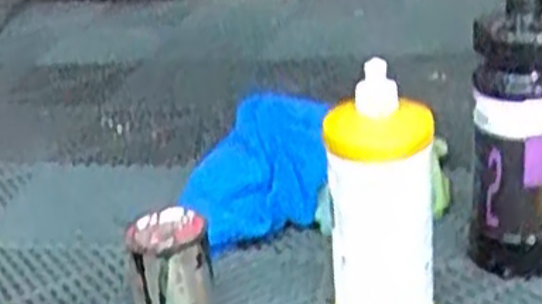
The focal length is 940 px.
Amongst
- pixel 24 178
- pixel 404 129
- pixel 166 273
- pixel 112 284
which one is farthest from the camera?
pixel 24 178

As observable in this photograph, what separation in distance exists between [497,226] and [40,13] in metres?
1.338

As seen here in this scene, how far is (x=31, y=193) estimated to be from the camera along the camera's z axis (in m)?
1.181

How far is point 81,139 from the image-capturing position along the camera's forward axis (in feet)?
4.393

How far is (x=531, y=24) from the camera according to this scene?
0.794m

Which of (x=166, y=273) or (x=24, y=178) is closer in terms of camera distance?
(x=166, y=273)

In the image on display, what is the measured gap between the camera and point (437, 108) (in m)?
1.380

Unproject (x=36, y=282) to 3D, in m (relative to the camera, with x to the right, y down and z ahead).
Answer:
(-0.237, 0.131, 0.930)

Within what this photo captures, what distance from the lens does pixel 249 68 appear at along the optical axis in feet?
4.884

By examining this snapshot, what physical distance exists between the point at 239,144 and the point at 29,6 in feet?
3.311

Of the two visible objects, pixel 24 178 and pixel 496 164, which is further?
pixel 24 178

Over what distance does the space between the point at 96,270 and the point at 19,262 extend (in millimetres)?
149

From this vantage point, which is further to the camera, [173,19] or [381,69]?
[173,19]

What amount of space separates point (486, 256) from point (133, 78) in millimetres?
659

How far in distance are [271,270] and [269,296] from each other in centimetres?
4.2

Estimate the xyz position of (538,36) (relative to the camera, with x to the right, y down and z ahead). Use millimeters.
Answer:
(221, -96, 794)

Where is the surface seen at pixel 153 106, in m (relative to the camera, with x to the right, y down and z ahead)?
(-0.174, -0.067, 1.379)

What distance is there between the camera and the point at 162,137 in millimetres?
1283

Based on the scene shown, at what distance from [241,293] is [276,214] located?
105 mm

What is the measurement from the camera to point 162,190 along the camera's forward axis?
119.8cm

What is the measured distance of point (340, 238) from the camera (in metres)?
0.747

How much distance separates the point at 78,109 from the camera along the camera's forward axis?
1.372 metres

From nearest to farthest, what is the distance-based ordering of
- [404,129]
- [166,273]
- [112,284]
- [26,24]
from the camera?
[404,129], [166,273], [112,284], [26,24]
